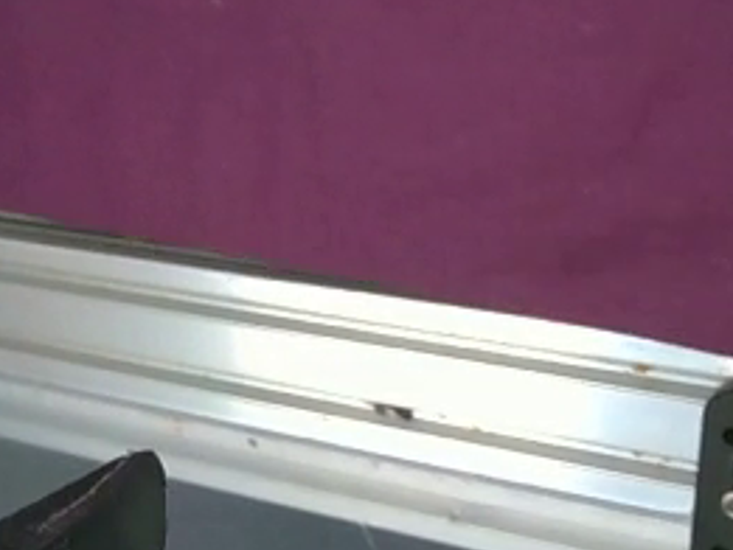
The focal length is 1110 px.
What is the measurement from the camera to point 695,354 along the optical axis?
0.333 metres

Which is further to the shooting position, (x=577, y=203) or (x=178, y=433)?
(x=178, y=433)

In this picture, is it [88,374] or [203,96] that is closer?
[203,96]

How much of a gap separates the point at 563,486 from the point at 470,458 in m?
0.034

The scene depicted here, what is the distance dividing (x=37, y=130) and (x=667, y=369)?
25.5 cm

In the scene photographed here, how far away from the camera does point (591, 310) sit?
344mm

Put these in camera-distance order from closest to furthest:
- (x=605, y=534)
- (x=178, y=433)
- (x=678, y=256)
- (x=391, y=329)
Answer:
(x=678, y=256), (x=605, y=534), (x=391, y=329), (x=178, y=433)

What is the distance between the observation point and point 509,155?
0.345 meters

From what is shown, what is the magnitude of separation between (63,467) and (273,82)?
199mm

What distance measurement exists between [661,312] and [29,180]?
25.4 centimetres

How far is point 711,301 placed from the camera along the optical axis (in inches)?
12.72

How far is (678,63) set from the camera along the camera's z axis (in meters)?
0.313

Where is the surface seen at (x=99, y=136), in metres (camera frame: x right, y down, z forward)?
(-0.097, -0.051, 0.426)

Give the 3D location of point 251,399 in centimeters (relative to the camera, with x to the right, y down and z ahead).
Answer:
(-4.2, 4.7, 42.1)

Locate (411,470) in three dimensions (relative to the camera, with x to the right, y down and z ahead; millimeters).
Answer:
(16, 70, 393)

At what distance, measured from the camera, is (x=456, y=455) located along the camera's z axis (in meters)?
0.382

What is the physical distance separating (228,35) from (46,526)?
0.293 metres

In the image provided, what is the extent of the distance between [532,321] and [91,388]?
195mm

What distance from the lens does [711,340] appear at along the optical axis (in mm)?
326

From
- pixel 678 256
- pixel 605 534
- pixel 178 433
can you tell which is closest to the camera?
pixel 678 256

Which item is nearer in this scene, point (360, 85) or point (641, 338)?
point (641, 338)

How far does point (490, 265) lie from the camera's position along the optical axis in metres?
0.358

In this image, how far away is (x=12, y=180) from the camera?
45.4 centimetres
